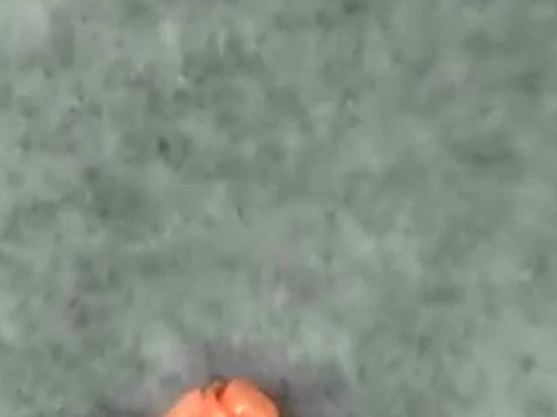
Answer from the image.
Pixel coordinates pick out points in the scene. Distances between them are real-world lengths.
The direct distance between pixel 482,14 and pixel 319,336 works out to 4.1 cm.
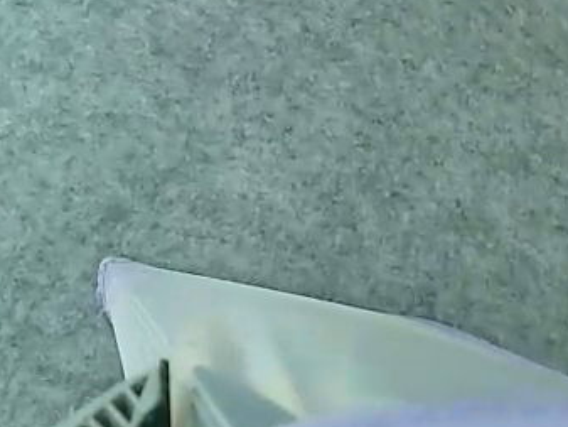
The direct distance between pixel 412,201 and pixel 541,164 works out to 6.9 cm.
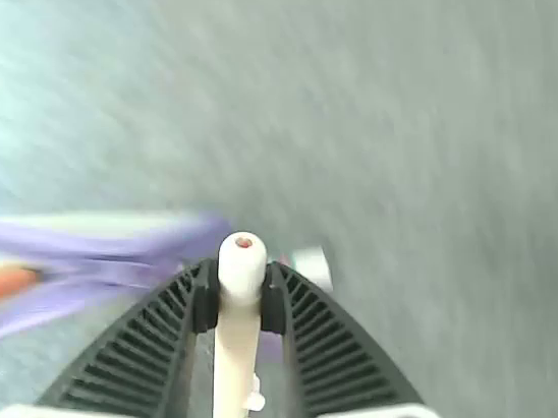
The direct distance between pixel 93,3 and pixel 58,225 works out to 21.9 cm.
